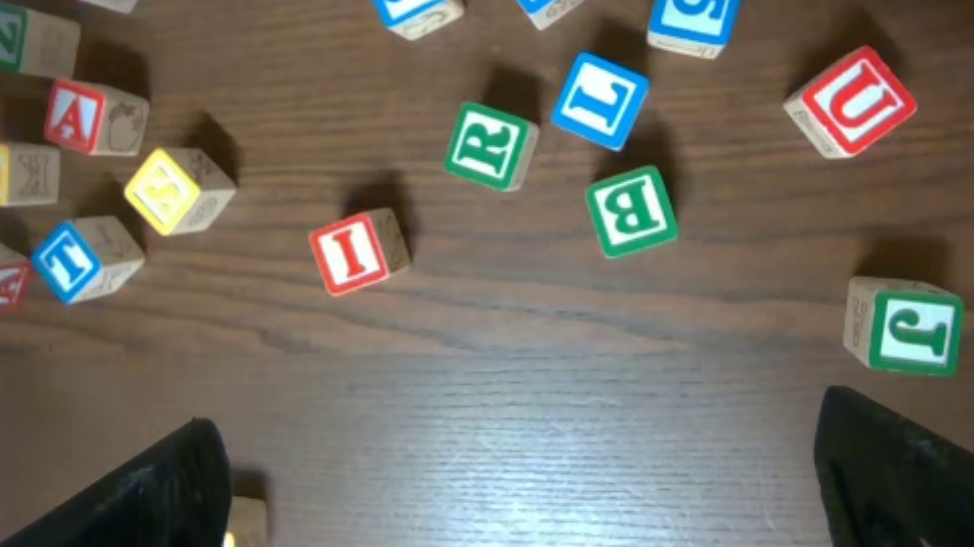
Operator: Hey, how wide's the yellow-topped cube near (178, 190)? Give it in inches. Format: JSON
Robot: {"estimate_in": 1.6}
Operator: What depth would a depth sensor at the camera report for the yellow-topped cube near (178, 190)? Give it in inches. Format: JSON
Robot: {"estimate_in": 11.6}
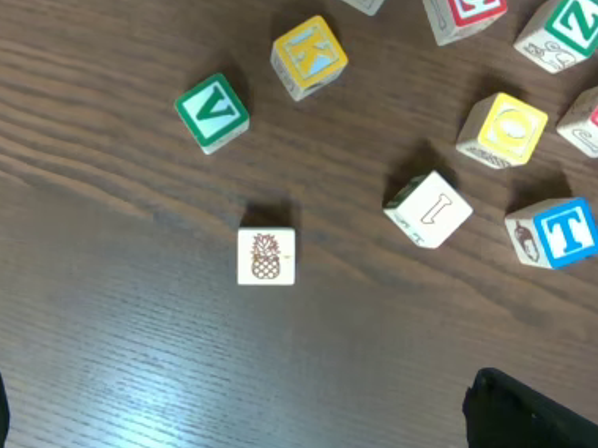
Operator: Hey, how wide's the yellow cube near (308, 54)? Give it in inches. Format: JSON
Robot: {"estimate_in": 1.4}
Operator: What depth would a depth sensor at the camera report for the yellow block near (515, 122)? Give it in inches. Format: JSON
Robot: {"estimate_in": 10.6}
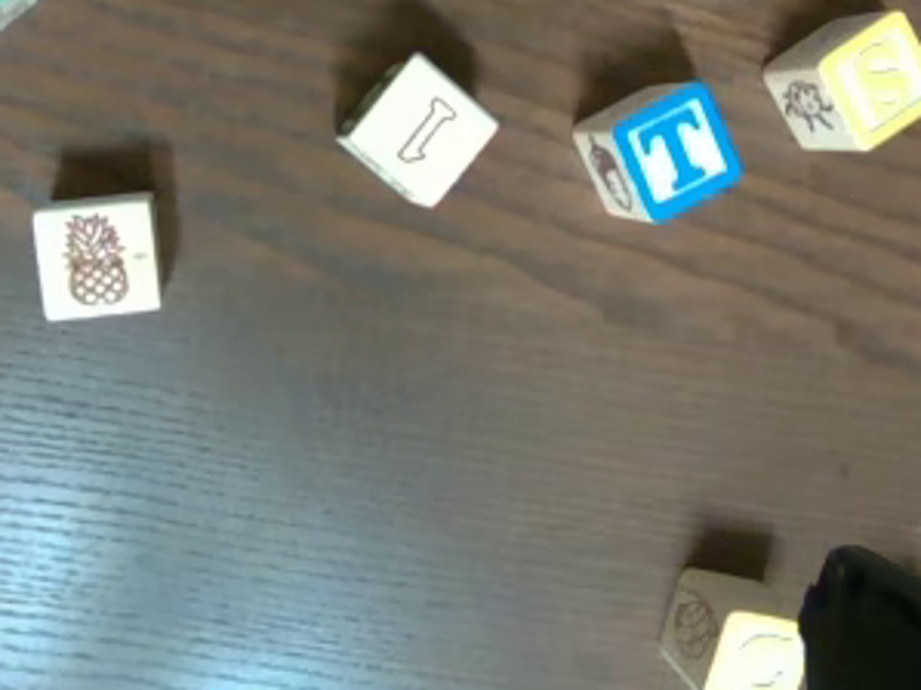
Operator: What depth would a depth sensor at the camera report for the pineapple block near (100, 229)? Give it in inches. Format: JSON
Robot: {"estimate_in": 10.2}
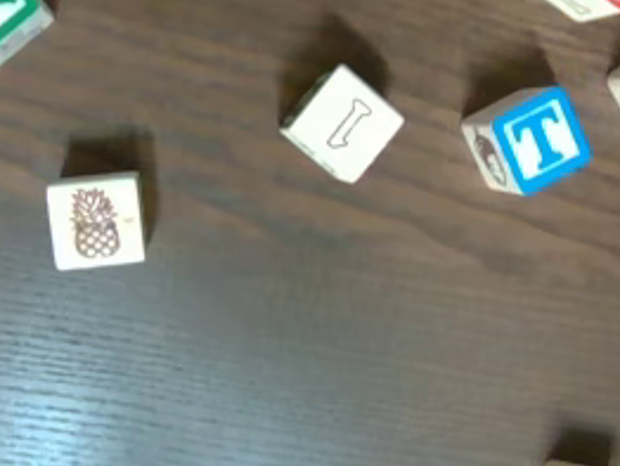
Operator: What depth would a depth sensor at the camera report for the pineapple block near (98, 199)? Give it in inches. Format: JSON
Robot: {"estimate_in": 10.2}
